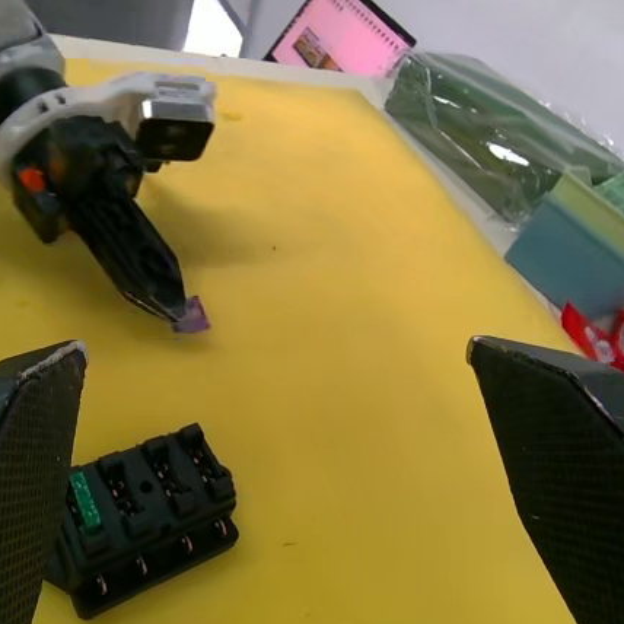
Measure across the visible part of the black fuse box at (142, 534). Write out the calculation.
Physical span ≈ 4.6 cm
Edge pixels: (104, 457), (165, 580)
Span in the image = √((165 - 104)² + (580 - 457)²) = 137 px
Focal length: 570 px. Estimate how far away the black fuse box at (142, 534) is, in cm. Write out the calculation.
Depth = focal length × physical span / span in the image = 570 × 4.6 / 137 = 19.1 cm
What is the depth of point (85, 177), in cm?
25.6
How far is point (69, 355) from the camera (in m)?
0.096
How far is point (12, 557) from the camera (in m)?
0.068
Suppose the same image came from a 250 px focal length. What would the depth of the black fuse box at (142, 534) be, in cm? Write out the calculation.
Depth = focal length × physical span / span in the image = 250 × 4.6 / 137 = 8.4 cm
